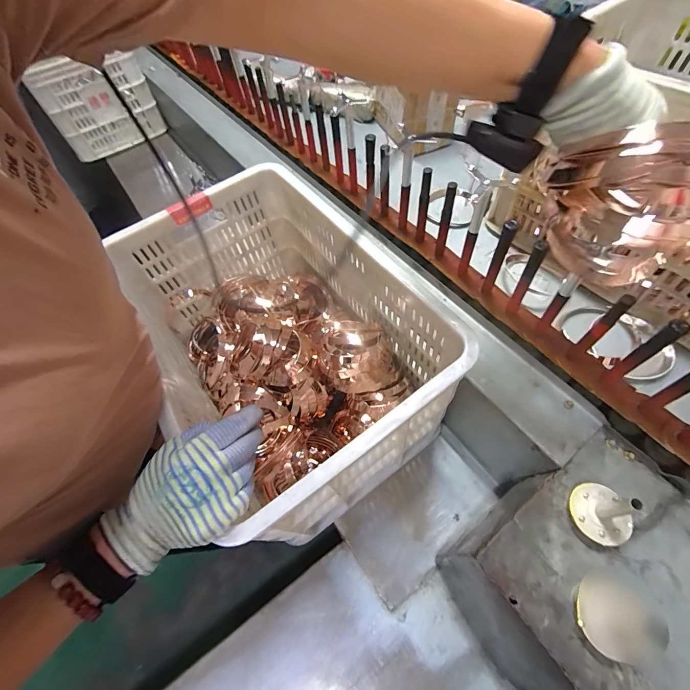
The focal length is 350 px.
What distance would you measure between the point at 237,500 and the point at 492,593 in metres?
0.309

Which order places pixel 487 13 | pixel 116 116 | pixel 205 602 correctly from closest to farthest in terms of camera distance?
pixel 487 13 < pixel 205 602 < pixel 116 116

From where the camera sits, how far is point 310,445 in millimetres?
561

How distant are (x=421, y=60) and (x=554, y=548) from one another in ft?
1.650

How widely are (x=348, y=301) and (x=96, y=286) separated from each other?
46.3cm

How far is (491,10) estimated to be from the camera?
0.811ft

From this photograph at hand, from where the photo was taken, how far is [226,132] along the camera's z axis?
3.174 feet

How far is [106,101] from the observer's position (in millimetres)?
1130

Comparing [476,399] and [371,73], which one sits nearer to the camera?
[371,73]

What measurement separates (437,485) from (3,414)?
57.8cm

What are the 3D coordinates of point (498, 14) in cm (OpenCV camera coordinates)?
(10.9, -23.7, 24.8)

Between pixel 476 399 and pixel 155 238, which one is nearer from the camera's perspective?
pixel 476 399

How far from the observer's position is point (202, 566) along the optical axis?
3.248ft

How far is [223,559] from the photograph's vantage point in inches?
39.53

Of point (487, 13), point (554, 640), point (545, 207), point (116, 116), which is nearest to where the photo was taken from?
point (487, 13)

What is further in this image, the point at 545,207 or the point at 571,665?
the point at 545,207

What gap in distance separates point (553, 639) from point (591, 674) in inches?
1.51

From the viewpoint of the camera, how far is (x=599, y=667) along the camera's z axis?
34.1 centimetres

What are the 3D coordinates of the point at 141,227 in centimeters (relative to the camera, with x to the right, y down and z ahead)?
(-33.4, -19.2, 56.8)

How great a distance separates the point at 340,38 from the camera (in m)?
0.255

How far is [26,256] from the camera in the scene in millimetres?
203

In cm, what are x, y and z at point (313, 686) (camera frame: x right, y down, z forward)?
(-4.3, 46.3, 47.0)

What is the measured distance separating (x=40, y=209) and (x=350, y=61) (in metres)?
0.240
